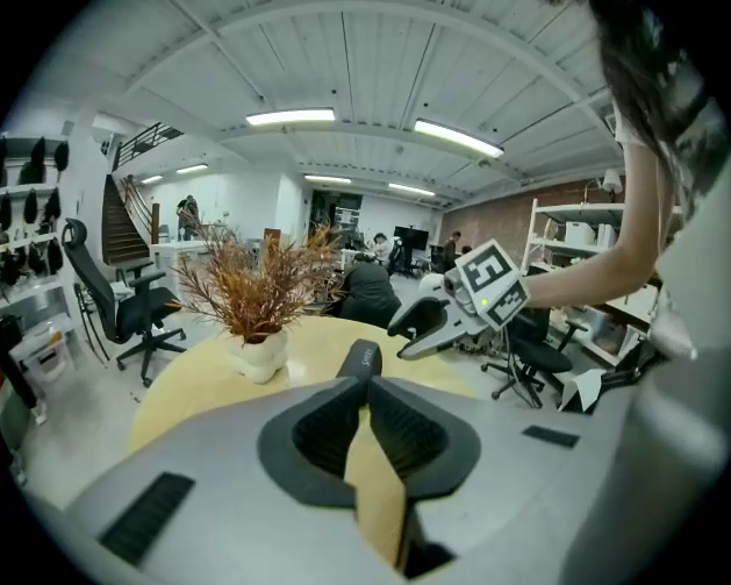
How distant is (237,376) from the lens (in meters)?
0.246

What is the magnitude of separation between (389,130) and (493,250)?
3123 mm

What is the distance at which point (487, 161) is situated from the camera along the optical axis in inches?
76.93

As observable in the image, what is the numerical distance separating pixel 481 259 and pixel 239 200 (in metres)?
4.852

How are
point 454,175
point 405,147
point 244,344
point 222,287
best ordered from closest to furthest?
1. point 222,287
2. point 244,344
3. point 405,147
4. point 454,175

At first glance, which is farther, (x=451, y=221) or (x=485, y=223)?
(x=451, y=221)

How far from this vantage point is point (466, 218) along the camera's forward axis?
4.101m

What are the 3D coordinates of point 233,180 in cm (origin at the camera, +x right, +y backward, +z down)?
(-315.6, -315.4, -266.8)

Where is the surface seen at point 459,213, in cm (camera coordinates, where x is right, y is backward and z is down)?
(268.2, -439.8, -225.6)

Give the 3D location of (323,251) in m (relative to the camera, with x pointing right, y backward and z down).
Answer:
(-0.057, -0.233, -0.056)

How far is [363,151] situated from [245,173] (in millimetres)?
2760

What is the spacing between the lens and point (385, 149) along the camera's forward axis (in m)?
2.786

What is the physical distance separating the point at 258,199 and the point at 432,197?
14.422ft

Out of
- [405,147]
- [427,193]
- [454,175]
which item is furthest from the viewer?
[427,193]

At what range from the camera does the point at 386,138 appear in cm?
242.3

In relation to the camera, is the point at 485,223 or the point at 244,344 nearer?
the point at 244,344

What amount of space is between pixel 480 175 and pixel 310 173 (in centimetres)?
397.1

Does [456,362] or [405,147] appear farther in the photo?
[405,147]

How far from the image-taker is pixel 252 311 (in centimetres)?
20.8

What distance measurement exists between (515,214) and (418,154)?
85.93 inches

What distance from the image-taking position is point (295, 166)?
3.593 meters

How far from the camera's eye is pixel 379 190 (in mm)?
4243

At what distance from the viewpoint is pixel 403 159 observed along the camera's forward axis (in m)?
3.074
